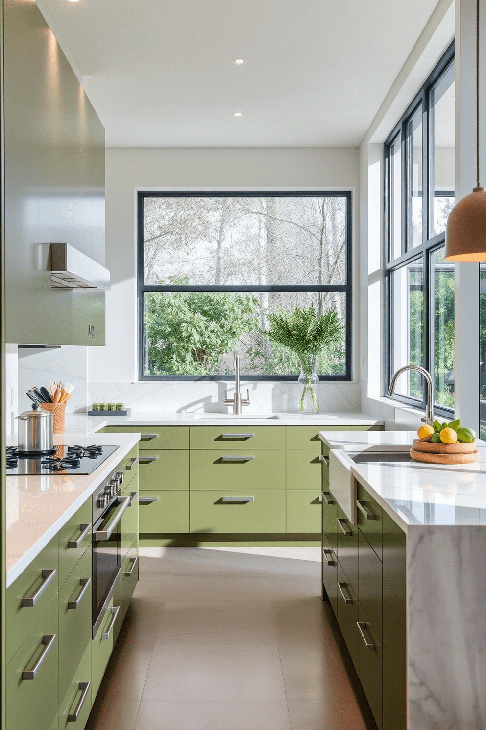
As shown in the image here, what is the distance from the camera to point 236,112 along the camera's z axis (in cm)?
413

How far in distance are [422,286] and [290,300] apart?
4.85 ft

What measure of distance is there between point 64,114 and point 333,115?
2.29 m

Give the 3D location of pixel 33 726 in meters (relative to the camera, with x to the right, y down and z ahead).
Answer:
(-0.48, 0.83, 1.41)

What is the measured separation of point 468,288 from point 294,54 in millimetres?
1682

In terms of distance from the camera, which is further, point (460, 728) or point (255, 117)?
point (255, 117)

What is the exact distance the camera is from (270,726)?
2191mm

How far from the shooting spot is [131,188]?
4.86m

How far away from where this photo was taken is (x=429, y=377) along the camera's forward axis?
2539 mm

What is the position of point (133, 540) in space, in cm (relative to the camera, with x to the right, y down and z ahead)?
(-57, 91, 319)

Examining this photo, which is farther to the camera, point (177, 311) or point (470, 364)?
point (177, 311)

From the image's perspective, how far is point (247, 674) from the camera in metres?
2.54

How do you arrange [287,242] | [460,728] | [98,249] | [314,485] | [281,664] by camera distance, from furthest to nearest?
1. [287,242]
2. [314,485]
3. [98,249]
4. [281,664]
5. [460,728]

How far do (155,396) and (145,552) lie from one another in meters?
1.24

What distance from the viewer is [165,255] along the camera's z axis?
5000mm

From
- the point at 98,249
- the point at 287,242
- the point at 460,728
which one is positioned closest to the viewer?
the point at 460,728

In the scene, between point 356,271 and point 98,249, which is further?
point 356,271

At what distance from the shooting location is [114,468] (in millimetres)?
2549

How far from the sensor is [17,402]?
10.9 ft

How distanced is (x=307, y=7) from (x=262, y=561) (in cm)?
315

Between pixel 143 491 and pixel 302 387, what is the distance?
4.69ft

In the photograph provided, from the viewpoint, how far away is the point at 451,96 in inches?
127

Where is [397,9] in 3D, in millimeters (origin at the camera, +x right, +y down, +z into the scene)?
(745, -1717, 2955)
